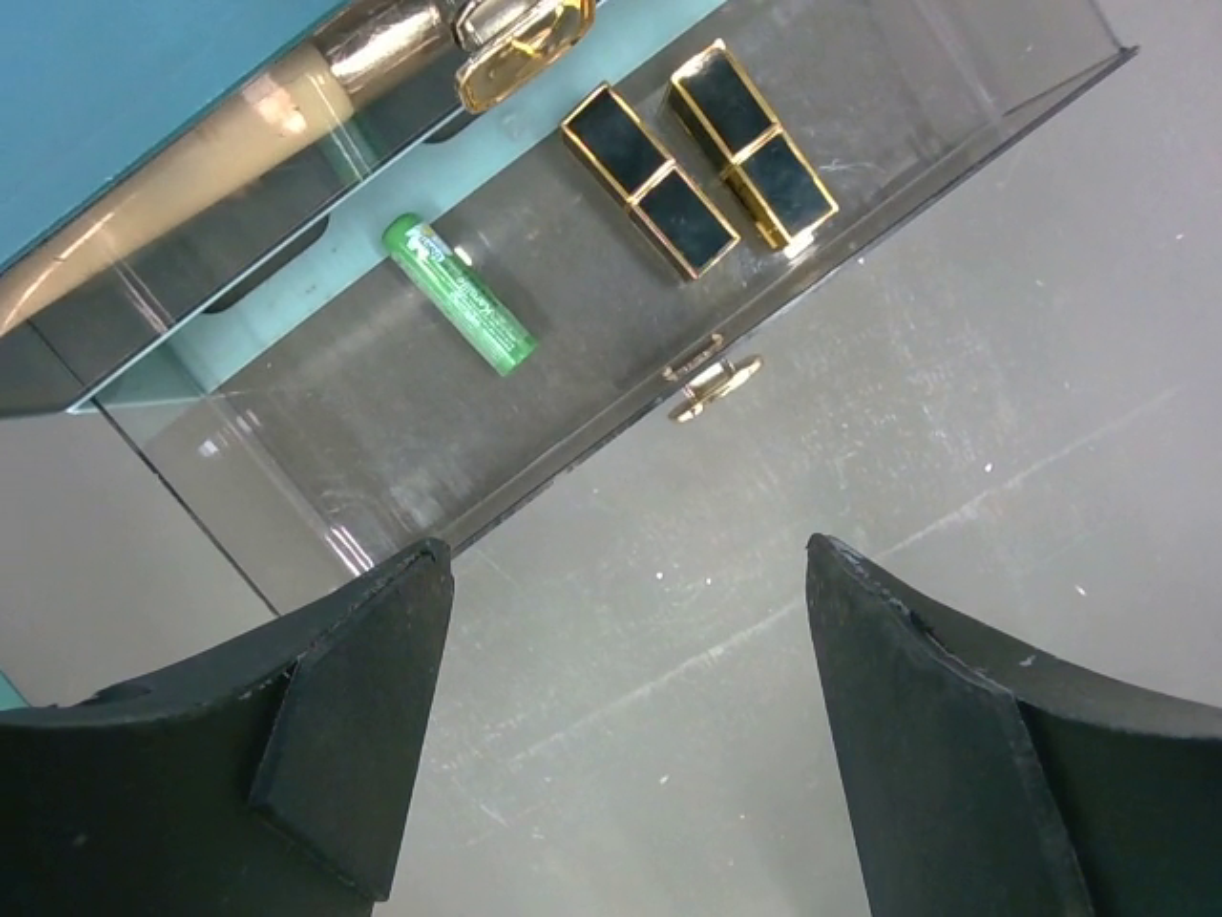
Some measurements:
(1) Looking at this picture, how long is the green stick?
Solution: Approximately 2.7 in
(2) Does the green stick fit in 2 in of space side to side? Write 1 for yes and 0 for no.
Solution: 1
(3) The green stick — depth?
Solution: Approximately 10.8 in
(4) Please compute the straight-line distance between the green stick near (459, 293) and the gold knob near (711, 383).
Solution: Approximately 3.9 in
